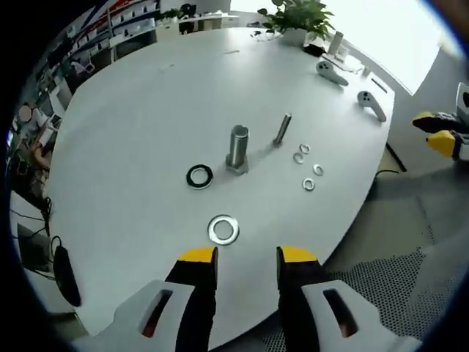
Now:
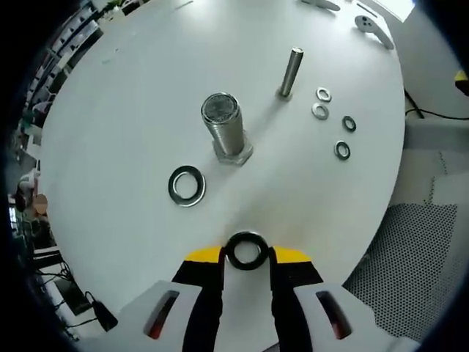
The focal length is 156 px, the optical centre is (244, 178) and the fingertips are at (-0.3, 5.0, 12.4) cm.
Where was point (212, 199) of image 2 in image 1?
[214, 190]
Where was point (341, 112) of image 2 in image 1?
[314, 162]
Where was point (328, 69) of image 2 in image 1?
[315, 132]
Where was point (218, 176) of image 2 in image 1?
[222, 177]
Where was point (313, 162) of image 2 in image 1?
[285, 187]
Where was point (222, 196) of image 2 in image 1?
[221, 190]
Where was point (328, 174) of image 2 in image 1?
[295, 198]
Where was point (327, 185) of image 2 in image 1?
[292, 203]
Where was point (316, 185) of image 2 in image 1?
[284, 201]
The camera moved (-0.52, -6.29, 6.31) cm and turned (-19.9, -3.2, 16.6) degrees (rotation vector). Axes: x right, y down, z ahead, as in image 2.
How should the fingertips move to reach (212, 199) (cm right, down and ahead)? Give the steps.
Match in image 1: (214, 190)
Lens distortion: small
Corrected for the turn = (214, 190) rotated by (19.9, 3.2, -16.6) degrees = (219, 143)
Shift in y = 143 - 199 = -56 px
Pixels from centre = 143 - 178 = -35 px
Depth = (focal length × move down - pixels from centre × move ahead) / shift = (156 × (-6.29) - (-35) × 6.31) / (-56) = (-981.24 - (-220.85)) / (-56) = -760.39 / (-56) = 13.6 cm
Right of the camera = (x - centre x) × depth / focal length = (212 - 244) × 13.6 / 156 = -2.8 cm
Down from the camera = (y - centre y) × depth / focal length = (199 - 178) × 13.6 / 156 = 1.8 cm
From the fingertips = (right, down, depth) - fingertips = (-2.8, 1.8, 13.6) - (-0.3, 5.0, 12.4) = (-2.5, -3.2, 1.2) cm
Between the fingers? no
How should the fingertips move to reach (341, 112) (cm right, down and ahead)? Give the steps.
Match in image 1: (314, 162)
Lens distortion: too large to triangulate
Depth ≈ 14.0 cm
Right of the camera ≈ 10.9 cm
Down from the camera ≈ -7.5 cm
From the fingertips = (right, down, depth) - fingertips = (10.9, -7.5, 14.0) - (-0.3, 5.0, 12.4) = (11.2, -12.5, 1.6) cm
Between the fingers? no
